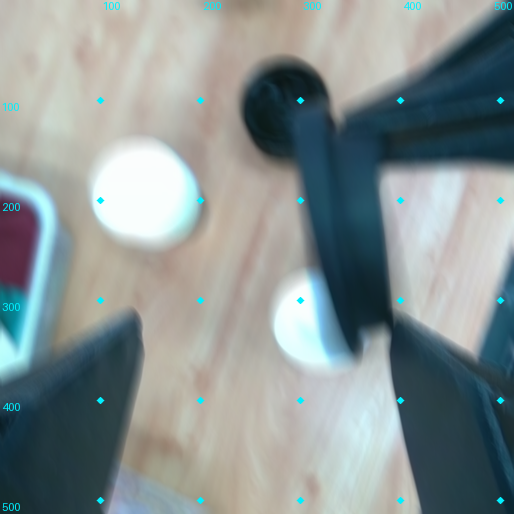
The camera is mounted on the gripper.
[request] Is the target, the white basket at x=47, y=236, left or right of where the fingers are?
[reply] left
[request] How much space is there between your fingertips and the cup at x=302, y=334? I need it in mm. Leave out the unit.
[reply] 300
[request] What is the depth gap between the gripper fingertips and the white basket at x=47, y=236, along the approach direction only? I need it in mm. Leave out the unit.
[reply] 242
